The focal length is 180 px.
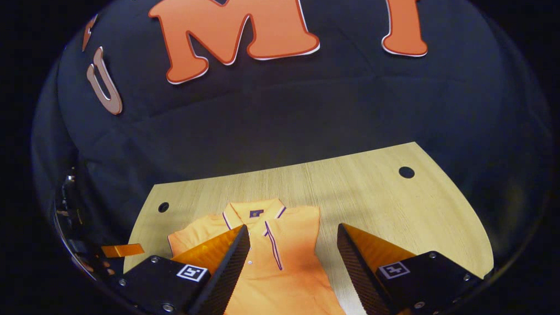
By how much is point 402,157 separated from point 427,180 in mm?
131

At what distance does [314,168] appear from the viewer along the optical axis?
0.558m

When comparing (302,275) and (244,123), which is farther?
(244,123)

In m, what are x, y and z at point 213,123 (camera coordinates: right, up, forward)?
(-0.173, 0.099, 0.430)

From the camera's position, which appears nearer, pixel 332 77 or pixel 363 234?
pixel 363 234

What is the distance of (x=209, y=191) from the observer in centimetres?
55.8

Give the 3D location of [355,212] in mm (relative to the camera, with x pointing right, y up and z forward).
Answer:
(189, -159, 394)

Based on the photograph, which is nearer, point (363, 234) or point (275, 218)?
point (363, 234)

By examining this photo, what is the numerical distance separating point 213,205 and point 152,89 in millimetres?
421

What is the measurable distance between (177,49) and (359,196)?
605mm

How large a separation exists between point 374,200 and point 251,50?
1.631ft

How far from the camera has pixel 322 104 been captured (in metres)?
0.401

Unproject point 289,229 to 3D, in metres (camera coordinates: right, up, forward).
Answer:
(0.021, -0.201, 0.398)

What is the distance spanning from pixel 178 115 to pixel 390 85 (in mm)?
557

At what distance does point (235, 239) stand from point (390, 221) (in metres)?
0.390

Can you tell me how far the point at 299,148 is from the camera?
522 mm

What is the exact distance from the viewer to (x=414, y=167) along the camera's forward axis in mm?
443

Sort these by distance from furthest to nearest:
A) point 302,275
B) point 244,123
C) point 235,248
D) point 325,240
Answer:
point 244,123 > point 325,240 > point 302,275 > point 235,248

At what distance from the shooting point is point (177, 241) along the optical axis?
0.384m

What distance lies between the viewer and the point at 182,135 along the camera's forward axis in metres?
0.449

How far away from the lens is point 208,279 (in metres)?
0.067

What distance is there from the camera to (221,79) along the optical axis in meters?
0.339

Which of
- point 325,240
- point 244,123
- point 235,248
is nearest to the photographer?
point 235,248
